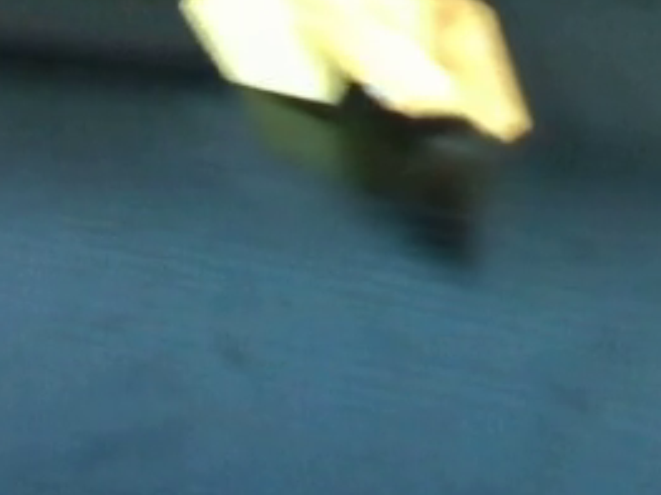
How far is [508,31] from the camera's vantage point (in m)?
0.496

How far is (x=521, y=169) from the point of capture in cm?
46.7

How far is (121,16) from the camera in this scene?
52.2 centimetres

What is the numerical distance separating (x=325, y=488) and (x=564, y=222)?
4.26 inches

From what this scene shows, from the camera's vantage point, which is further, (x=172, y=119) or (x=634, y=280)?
(x=172, y=119)

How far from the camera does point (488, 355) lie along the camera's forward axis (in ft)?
1.423

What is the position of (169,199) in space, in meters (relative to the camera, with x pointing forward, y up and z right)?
(0.479, 0.015, -0.050)

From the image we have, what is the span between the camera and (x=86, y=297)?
18.29 inches

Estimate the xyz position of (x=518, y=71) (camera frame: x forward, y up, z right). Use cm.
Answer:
(48.7, 5.7, 6.1)

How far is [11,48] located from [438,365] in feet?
0.627

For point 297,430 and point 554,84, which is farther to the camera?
point 554,84

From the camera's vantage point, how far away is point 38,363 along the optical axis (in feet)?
1.492

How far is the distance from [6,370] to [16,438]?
0.023 m

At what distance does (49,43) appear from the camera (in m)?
0.520

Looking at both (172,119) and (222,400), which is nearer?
(222,400)

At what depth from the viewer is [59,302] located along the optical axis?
0.465 meters

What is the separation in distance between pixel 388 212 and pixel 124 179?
0.086 m

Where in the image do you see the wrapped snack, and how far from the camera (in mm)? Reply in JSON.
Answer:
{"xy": [360, 33], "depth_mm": 464}
